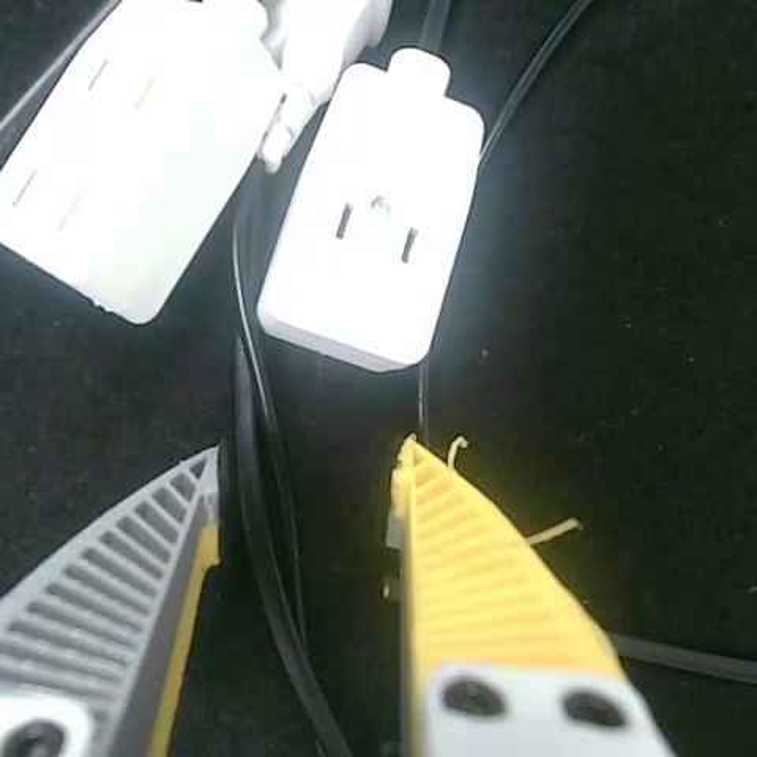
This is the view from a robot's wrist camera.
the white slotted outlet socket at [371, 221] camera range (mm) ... 126
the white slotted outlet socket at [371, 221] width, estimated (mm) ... 31
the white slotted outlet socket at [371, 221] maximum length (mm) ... 59
